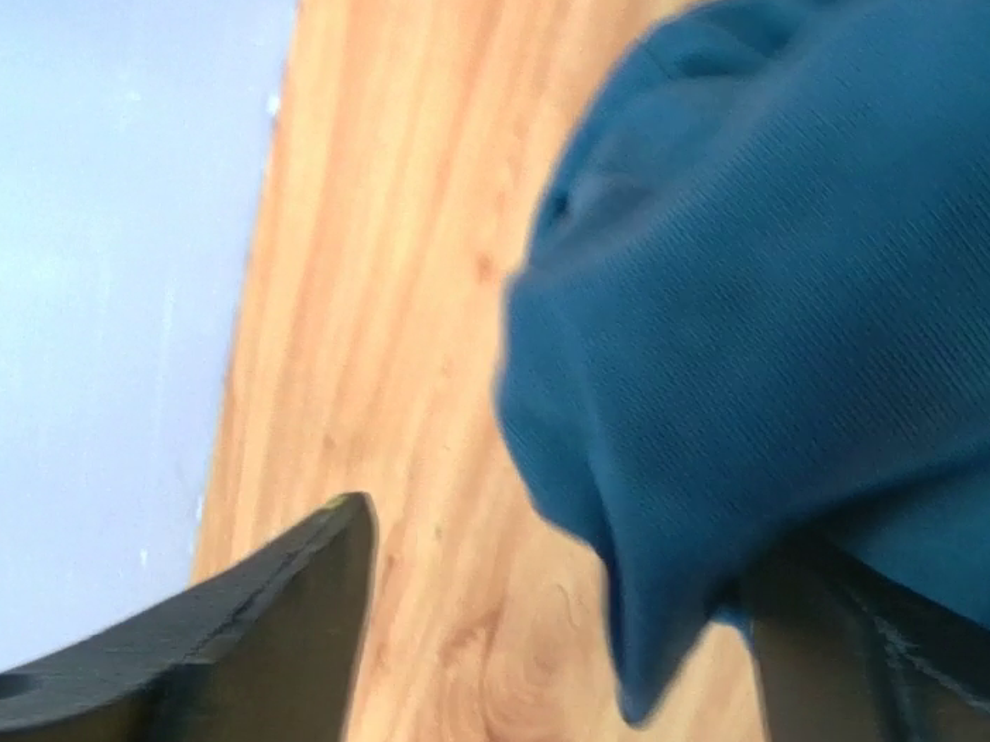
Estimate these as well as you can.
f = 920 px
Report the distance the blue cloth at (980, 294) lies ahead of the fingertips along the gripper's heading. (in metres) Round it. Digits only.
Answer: 0.01
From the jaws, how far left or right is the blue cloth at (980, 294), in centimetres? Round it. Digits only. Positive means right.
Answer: +6
